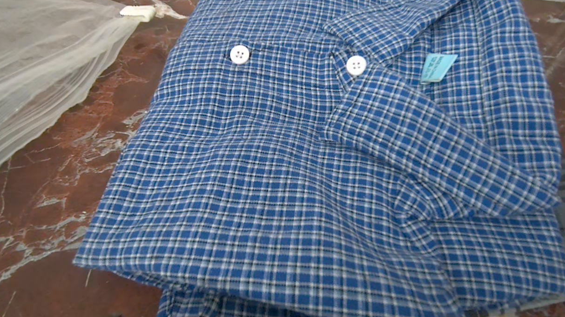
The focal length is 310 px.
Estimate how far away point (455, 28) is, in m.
0.211
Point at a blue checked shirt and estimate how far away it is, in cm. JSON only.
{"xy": [322, 202], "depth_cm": 14.7}
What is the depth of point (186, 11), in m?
0.314
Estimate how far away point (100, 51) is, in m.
0.269
